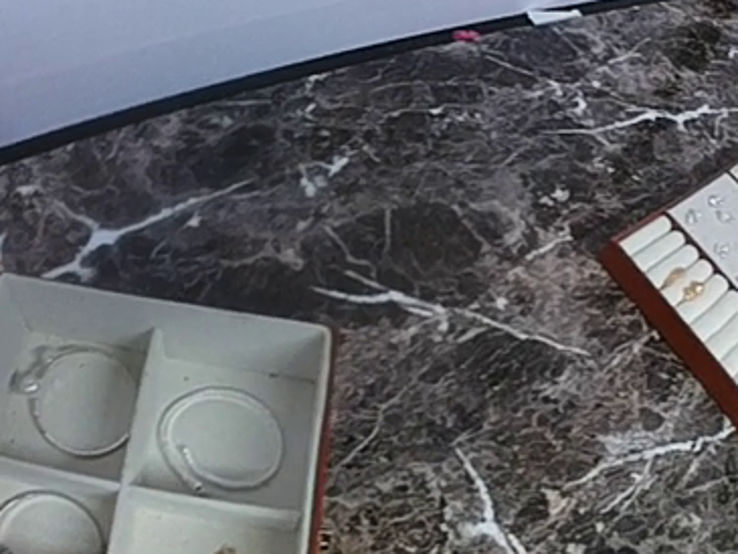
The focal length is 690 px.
pixel <534, 324> range from camera (meters) = 0.41
depth reading for pixel <615, 338> (meters) = 0.42
depth to pixel <680, 118> (meters) = 0.55
pixel <373, 358> observed depth (meters) = 0.39
pixel <77, 223> depth (from camera) (meters) = 0.40
pixel <318, 261> depth (meters) = 0.41
camera-to-pixel <79, 548> distance (meters) = 0.30
